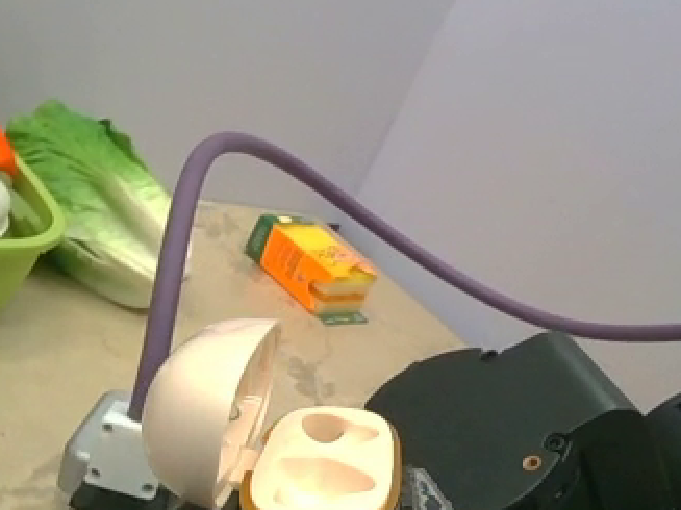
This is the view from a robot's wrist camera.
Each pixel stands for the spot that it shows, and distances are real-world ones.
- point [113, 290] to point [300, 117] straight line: 40 cm
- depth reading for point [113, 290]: 63 cm
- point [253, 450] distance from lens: 12 cm
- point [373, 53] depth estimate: 97 cm
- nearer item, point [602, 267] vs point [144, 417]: point [144, 417]
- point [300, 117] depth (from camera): 96 cm
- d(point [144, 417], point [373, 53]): 90 cm
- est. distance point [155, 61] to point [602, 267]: 50 cm
